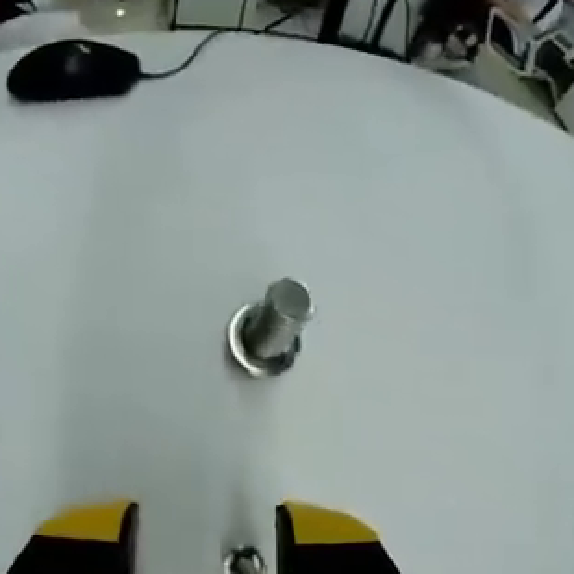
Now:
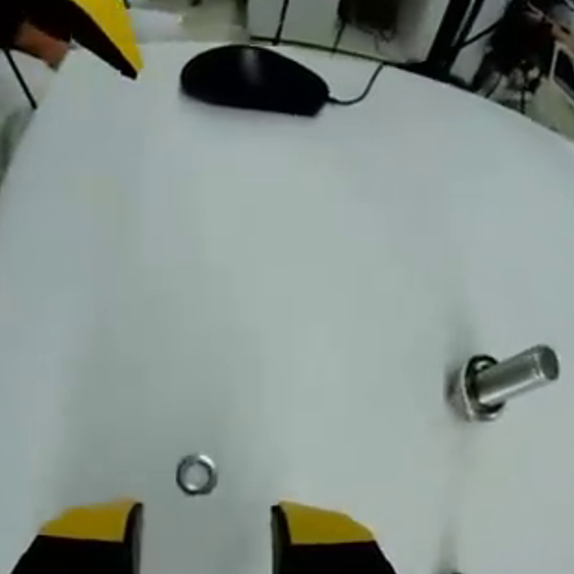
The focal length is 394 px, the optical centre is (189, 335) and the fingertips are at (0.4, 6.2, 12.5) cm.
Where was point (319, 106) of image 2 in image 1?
[132, 83]
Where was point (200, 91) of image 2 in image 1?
[23, 90]
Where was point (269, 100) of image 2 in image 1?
[85, 87]
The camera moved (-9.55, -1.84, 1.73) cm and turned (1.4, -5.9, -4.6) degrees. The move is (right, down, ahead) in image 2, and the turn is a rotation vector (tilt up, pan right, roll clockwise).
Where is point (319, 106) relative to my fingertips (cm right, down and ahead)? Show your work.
Match in image 1: (132, 83)
Lens distortion: too large to triangulate
Depth by eye ≈ 23.9 cm
Right of the camera ≈ 9.4 cm
Down from the camera ≈ -16.6 cm
From the fingertips = (right, down, depth) - fingertips = (9.4, -16.6, 23.9) - (0.4, 6.2, 12.5) = (9.0, -22.8, 11.4) cm
Between the fingers? no
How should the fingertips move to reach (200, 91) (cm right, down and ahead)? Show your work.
Match in image 1: (23, 90)
Lens distortion: too large to triangulate
Depth by eye ≈ 24.4 cm
Right of the camera ≈ 0.8 cm
Down from the camera ≈ -17.5 cm
From the fingertips = (right, down, depth) - fingertips = (0.8, -17.5, 24.4) - (0.4, 6.2, 12.5) = (0.4, -23.7, 11.9) cm
Between the fingers? no
